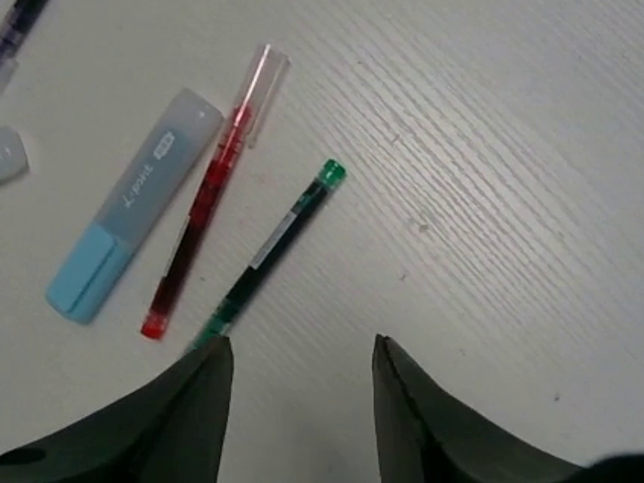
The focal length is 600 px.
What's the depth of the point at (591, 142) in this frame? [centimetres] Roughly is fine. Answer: 25 cm
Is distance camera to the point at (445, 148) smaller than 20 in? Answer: yes
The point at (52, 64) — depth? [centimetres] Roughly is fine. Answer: 30 cm
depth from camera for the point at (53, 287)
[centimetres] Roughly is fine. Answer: 27 cm
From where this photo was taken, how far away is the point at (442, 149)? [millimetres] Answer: 261 mm
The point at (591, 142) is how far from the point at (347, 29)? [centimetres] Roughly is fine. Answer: 12 cm
